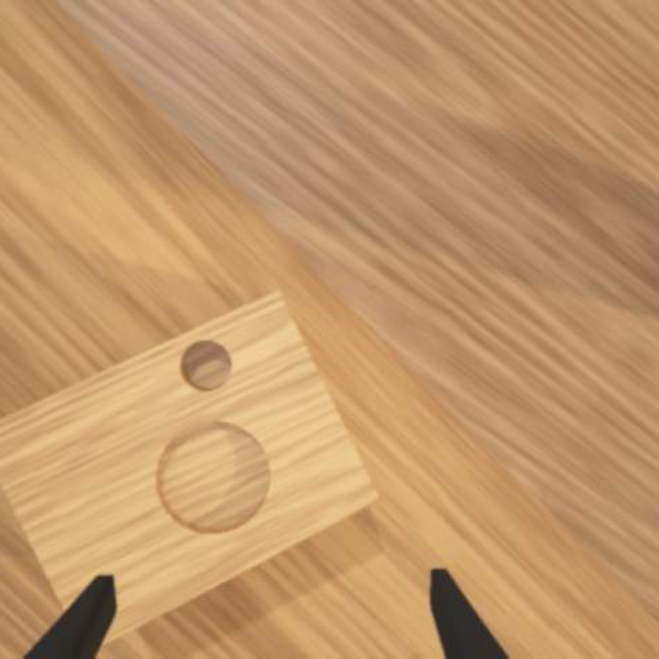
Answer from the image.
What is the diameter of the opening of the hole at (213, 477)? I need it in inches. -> 1.8 inches.
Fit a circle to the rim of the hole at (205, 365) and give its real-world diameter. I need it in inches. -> 0.8 inches.
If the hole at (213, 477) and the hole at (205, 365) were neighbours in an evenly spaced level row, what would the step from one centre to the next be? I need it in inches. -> 1.7 inches.
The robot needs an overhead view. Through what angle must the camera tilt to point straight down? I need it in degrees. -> 6°.
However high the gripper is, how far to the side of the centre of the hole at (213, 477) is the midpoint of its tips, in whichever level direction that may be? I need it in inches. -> 0.9 inches.
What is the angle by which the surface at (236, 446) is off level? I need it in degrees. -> 0°.
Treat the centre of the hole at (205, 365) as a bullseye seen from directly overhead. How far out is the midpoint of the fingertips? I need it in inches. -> 2.1 inches.
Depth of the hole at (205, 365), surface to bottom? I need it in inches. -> 0.5 inches.
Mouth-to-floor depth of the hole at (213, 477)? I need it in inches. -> 0.3 inches.
